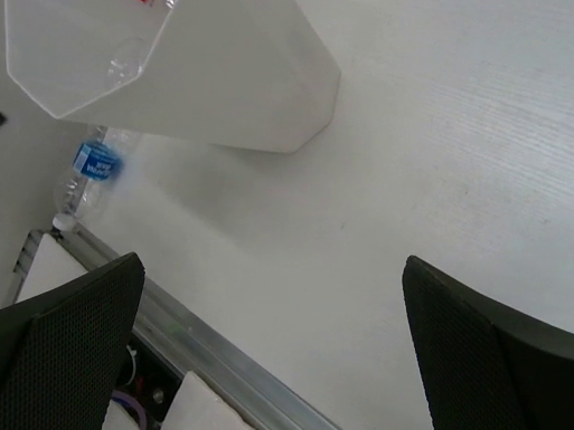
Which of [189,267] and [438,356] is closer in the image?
[438,356]

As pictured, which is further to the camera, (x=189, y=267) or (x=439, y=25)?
(x=189, y=267)

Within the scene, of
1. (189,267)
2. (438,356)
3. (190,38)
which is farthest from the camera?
(189,267)

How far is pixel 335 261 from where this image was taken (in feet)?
1.665

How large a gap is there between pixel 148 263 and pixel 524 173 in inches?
20.04

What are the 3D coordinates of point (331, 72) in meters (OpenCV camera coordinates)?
(0.051, -0.164, 0.498)

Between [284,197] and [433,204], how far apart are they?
0.181 m

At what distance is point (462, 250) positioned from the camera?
1.443 feet

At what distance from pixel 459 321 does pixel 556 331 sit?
0.021 m

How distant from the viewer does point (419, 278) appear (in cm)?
13.1

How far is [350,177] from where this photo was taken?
0.507m

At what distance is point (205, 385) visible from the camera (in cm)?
57.9

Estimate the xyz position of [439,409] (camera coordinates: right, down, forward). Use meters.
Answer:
(0.040, 0.051, 0.114)

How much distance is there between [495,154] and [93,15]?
16.51 inches

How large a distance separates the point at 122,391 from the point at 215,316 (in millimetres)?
184

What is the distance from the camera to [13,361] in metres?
0.080

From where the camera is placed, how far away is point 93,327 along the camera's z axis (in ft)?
0.368

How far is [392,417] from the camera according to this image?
460 mm

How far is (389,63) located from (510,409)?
1.550ft

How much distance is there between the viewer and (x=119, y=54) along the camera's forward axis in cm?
44.2

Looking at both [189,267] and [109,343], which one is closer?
[109,343]

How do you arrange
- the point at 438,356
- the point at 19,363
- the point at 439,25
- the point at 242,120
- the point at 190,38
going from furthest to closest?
the point at 439,25, the point at 242,120, the point at 190,38, the point at 438,356, the point at 19,363

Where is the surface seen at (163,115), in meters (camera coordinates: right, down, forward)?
(-0.095, -0.077, 0.338)
